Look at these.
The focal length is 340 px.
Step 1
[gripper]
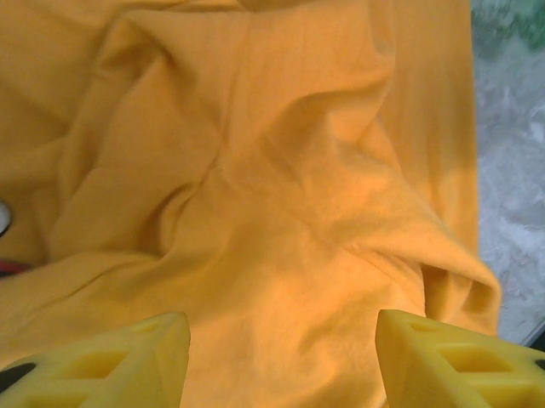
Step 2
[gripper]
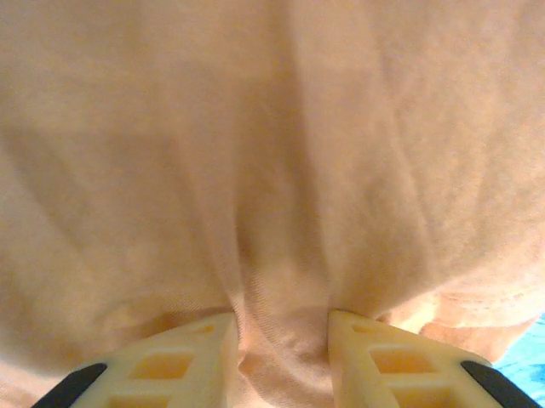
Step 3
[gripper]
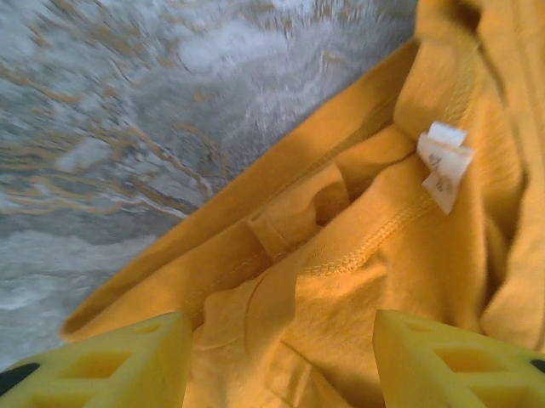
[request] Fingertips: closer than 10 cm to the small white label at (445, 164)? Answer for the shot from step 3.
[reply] yes
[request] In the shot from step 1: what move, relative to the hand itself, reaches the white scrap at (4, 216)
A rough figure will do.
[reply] 11 cm left, 1 cm up and 4 cm forward to reach the white scrap at (4, 216).
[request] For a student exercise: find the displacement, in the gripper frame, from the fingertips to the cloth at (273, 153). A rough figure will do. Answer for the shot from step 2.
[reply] The move is 0 cm left, 5 cm up and 1 cm forward.
